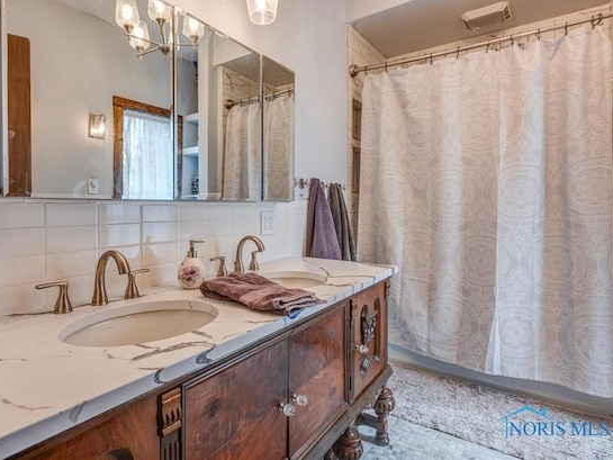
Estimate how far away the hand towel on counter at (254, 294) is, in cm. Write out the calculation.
Opposite edges: (200, 286), (322, 301)
Actual span: about 33.8 cm
Span in the image = sqrt((322 - 200)^2 + (301 - 286)^2) = 123 px
Focal length: about 370 px
Depth = focal length * actual span / span in the image = 370 * 33.8 / 123 = 101.7 cm
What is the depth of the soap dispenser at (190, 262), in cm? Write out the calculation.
Opposite edges: (191, 239), (190, 289)
Actual span: about 15.8 cm
Span in the image = sqrt((191 - 190)^2 + (289 - 239)^2) = 50 px
Depth = focal length * actual span / span in the image = 370 * 15.8 / 50 = 116.9 cm
